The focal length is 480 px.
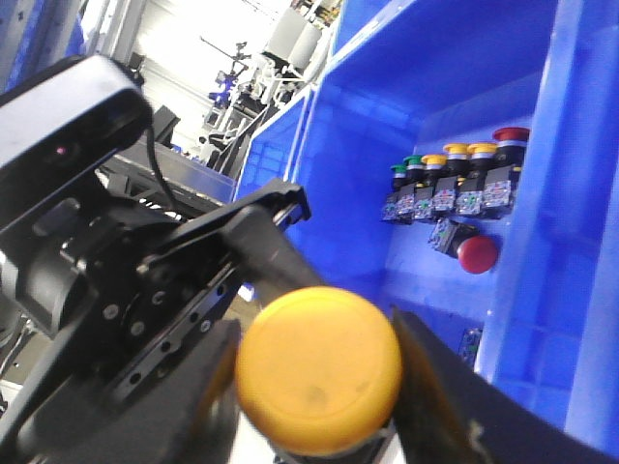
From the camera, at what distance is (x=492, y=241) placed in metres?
0.47

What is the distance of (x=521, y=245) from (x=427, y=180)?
0.35 meters

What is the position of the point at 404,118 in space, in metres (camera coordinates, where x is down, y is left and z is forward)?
(-0.143, -0.137, 0.664)

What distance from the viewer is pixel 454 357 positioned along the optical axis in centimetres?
9.0

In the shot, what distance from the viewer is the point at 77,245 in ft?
0.59

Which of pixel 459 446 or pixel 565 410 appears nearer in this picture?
pixel 459 446

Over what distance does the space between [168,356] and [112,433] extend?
127 millimetres

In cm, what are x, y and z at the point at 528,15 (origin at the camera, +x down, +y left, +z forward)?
(-17.1, -18.6, 40.1)

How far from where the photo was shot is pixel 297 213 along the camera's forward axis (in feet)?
0.78

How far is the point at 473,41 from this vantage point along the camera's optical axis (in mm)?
457

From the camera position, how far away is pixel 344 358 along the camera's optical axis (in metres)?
0.10

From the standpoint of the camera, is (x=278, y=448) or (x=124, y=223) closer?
(x=278, y=448)

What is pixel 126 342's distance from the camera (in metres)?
0.18

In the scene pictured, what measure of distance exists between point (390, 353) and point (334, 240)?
53.1 cm

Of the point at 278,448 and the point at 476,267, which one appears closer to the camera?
the point at 278,448

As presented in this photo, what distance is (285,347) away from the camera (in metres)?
0.11

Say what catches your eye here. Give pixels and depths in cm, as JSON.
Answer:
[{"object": "yellow button", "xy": [319, 367], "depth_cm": 10.3}]

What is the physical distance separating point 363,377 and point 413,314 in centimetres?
2.1
